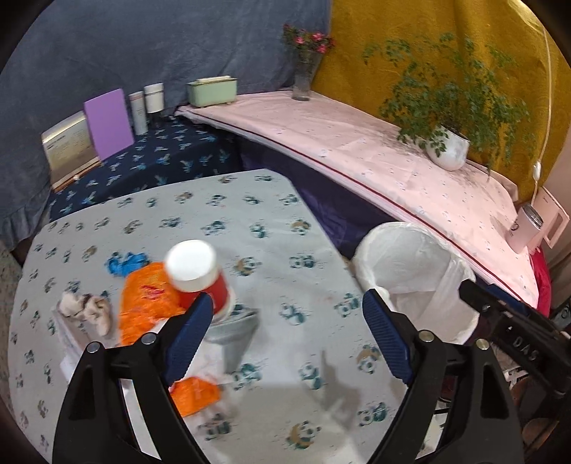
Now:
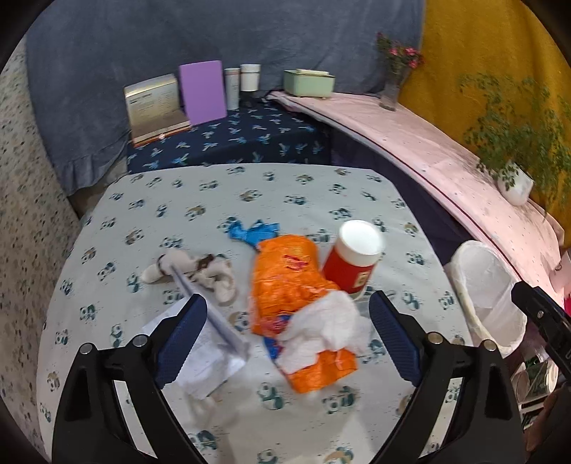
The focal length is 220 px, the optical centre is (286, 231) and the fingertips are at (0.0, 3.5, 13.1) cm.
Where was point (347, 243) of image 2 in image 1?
[171, 271]
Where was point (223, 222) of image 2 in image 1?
[109, 259]
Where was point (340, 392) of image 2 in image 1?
[214, 420]
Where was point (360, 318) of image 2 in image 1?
[208, 345]
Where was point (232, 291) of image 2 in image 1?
[106, 325]
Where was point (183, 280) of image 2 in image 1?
[59, 322]
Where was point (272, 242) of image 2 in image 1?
[135, 273]
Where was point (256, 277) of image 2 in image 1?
[121, 310]
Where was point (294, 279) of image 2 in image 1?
[148, 309]
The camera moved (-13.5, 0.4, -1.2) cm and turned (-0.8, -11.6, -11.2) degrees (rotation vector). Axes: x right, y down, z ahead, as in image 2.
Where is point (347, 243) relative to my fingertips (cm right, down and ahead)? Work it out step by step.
Match in image 1: (171, 271)
Lens distortion: too large to triangulate
Depth by eye: about 21.2 cm
Right of the camera: about 6.1 cm
Down from the camera: about 1.2 cm
Offset = (right, down, depth) - fingertips = (6.1, 1.2, 21.2) - (0.0, 3.5, 13.1) = (6.1, -2.3, 8.1) cm
Between the fingers? no
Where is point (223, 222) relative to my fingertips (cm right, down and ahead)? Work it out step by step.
Match in image 1: (109, 259)
Lens distortion: too large to triangulate
Depth by eye: about 33.6 cm
Right of the camera: about -9.9 cm
Down from the camera: about -1.5 cm
Offset = (right, down, depth) - fingertips = (-9.9, -1.5, 33.6) - (0.0, 3.5, 13.1) = (-9.9, -5.0, 20.5) cm
Between the fingers? no
